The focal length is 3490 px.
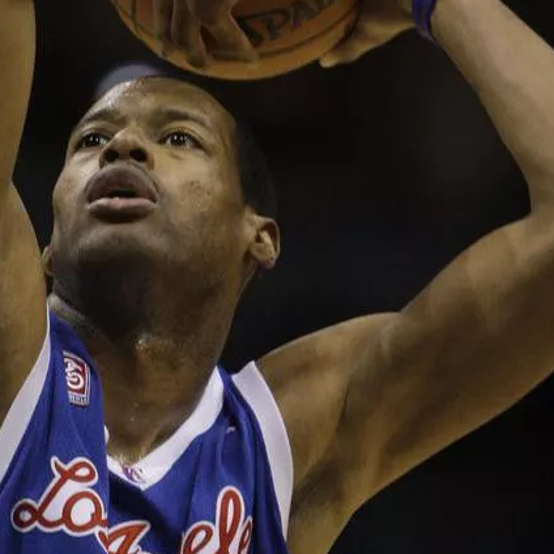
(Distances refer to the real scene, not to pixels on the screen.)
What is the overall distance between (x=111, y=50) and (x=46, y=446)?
42.8 ft

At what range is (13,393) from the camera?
16.3 ft

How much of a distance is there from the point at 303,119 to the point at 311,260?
1271 mm

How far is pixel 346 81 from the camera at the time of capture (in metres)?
18.3

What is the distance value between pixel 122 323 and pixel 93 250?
191mm

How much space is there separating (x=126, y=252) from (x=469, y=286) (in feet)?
2.20

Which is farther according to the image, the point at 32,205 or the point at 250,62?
the point at 32,205

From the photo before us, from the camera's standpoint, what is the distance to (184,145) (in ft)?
19.9

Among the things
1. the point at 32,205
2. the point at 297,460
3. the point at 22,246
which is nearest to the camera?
the point at 22,246

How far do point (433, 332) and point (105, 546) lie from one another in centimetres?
109

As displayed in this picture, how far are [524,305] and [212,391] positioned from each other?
571mm

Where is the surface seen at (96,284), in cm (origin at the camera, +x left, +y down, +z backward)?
(30, 1, -571)

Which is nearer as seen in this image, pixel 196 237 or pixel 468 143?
pixel 196 237

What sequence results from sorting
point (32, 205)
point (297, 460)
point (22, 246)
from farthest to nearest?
point (32, 205) → point (297, 460) → point (22, 246)

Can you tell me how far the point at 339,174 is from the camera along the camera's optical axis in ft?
58.3

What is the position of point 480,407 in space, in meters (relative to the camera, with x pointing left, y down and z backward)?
(-0.35, 0.23, -6.06)

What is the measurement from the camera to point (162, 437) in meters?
5.83

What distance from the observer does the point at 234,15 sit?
5692mm

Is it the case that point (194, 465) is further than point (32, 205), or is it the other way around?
point (32, 205)

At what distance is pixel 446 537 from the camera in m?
15.9

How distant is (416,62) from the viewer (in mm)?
18282

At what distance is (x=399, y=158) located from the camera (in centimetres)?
1794

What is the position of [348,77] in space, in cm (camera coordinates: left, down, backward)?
(-37, -104, -1824)
